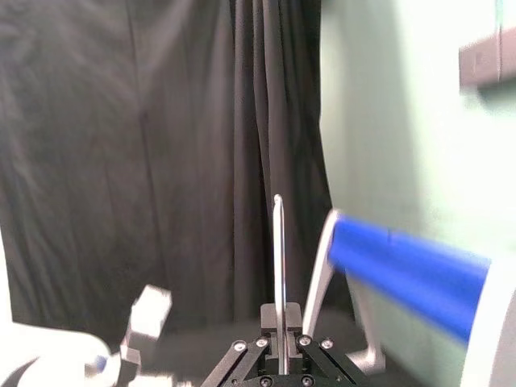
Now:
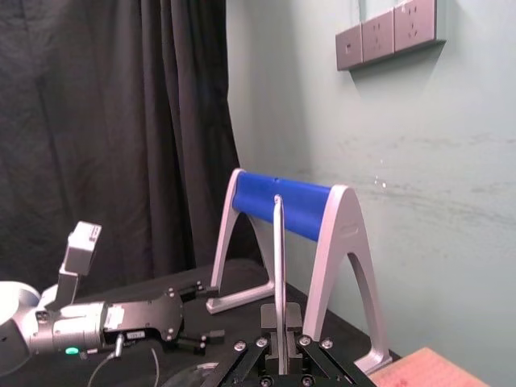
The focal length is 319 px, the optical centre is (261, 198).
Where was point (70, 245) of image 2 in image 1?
[132, 328]
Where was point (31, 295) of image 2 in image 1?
[100, 358]
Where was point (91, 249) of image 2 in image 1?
[156, 335]
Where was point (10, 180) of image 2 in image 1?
[113, 206]
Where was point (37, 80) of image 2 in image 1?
[141, 115]
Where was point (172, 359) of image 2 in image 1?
out of view
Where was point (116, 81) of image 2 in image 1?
[209, 112]
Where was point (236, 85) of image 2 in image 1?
[328, 111]
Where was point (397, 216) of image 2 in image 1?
out of view
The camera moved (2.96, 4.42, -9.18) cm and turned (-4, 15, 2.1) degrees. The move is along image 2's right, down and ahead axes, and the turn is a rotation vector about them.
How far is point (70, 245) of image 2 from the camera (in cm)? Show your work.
Same point in image 1: (132, 328)
Lens distortion: small
Corrected for the turn = (132, 328) rotated by (4, -15, -2.1) degrees = (32, 327)
Parallax in y = 327 − 245 = 82 px
Pixels from centre = 327 − 198 = 129 px
Depth = (focal length × move down − pixels from centre × move ahead) / parallax = (319 × 4.42 − 129 × (-9.18)) / 82 = (1409.98 − (-1184.22)) / 82 = 2594.2 / 82 = 31.6 cm
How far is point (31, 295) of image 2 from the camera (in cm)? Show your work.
Same point in image 1: (100, 358)
Lens distortion: small
Corrected for the turn = (100, 358) rotated by (4, -15, -2.1) degrees = (-8, 366)
Parallax in y = 366 − 295 = 71 px
Pixels from centre = 366 − 198 = 168 px
Depth = (focal length × move down − pixels from centre × move ahead) / parallax = (319 × 4.42 − 168 × (-9.18)) / 71 = (1409.98 − (-1542.24)) / 71 = 2952.22 / 71 = 41.6 cm
